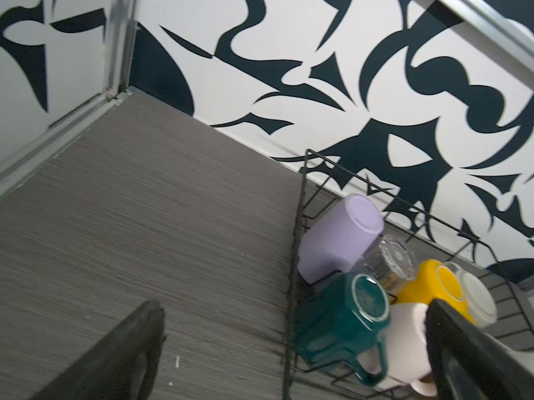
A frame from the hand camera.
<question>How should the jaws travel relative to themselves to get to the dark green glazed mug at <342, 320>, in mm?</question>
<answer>right 55 millimetres / down 176 millimetres / forward 121 millimetres</answer>
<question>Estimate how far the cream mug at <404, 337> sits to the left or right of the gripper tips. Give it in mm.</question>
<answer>right 132 millimetres</answer>
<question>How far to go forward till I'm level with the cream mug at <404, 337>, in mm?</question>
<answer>131 millimetres</answer>
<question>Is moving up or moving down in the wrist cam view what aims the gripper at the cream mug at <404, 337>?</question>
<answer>down</answer>
